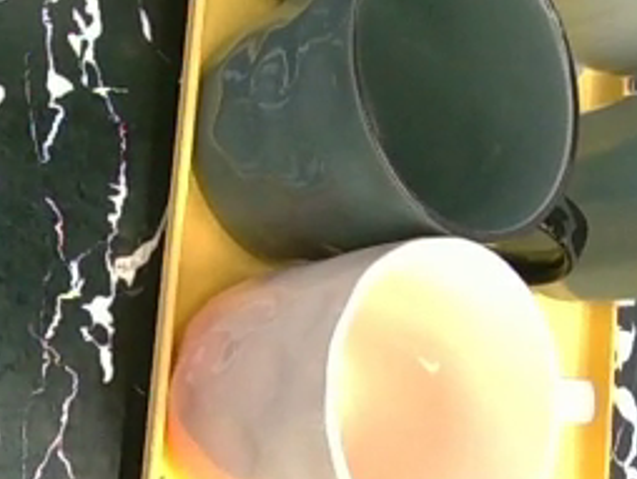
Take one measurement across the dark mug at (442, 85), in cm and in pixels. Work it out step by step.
Physical span ≈ 11.2 cm
Edge pixels: (201, 102), (574, 76)
Apparent span = √((574 − 201)² + (102 − 76)²) = 374 px
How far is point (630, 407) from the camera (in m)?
0.447
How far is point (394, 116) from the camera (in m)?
0.344
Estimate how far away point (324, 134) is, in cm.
26.0
